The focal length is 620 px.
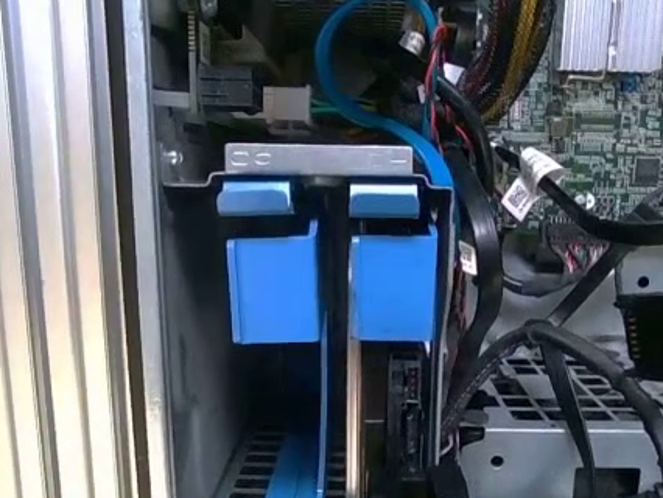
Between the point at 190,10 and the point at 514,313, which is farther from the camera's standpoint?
the point at 514,313

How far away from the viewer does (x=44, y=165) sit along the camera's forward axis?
307 mm

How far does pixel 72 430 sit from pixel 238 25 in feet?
0.79

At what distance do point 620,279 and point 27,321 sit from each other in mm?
295

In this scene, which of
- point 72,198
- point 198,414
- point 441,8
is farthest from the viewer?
point 72,198

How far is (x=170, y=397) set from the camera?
0.495 ft

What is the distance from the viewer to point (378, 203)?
0.470 feet

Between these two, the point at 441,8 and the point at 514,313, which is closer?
the point at 441,8

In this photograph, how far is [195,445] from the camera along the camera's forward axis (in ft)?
0.61

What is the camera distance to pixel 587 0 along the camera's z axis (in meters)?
0.26

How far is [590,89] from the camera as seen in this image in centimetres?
27.0

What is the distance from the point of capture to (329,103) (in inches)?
8.07

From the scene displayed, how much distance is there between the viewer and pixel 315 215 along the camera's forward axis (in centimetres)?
15.6

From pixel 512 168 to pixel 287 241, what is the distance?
9.8 centimetres

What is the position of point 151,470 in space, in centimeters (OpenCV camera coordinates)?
(-4.3, 5.3, 14.6)

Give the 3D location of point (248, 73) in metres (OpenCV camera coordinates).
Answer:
(-0.021, -0.043, 0.159)

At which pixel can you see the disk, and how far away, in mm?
(391, 285), 148 mm

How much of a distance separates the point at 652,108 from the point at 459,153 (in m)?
0.13
